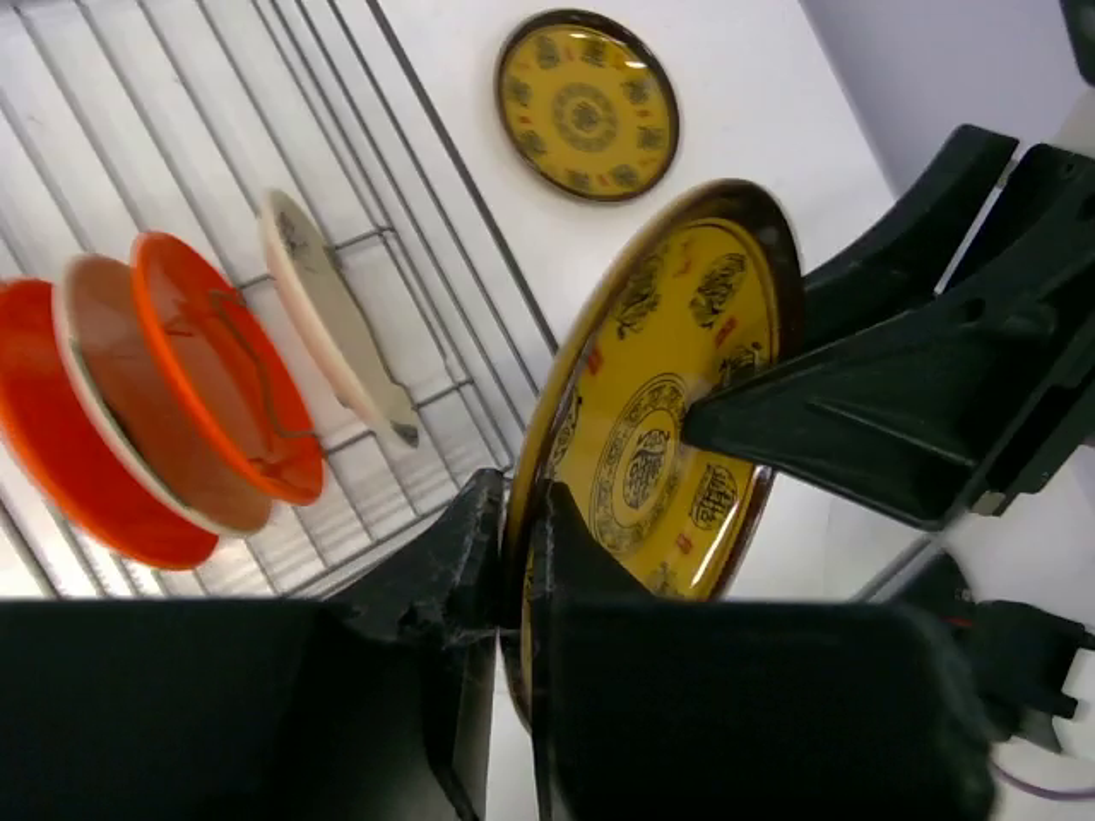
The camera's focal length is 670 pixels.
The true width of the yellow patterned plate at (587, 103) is 14.8 centimeters.
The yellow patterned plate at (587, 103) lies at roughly 50.3 centimeters from the camera.
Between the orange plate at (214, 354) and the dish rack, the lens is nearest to the orange plate.
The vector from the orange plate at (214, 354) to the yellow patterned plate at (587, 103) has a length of 33.0 centimeters.
